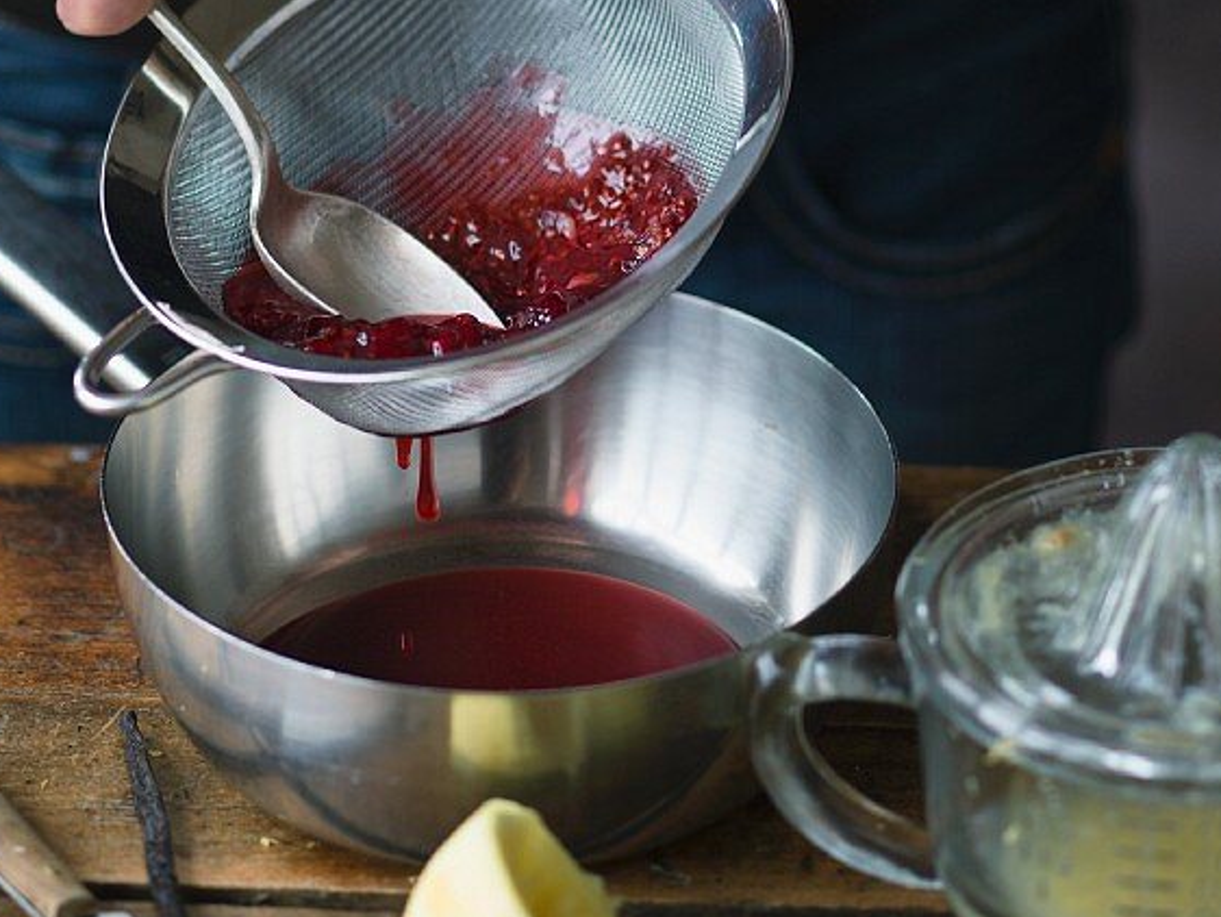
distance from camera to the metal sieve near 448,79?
1067 mm
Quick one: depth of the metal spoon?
1028 mm
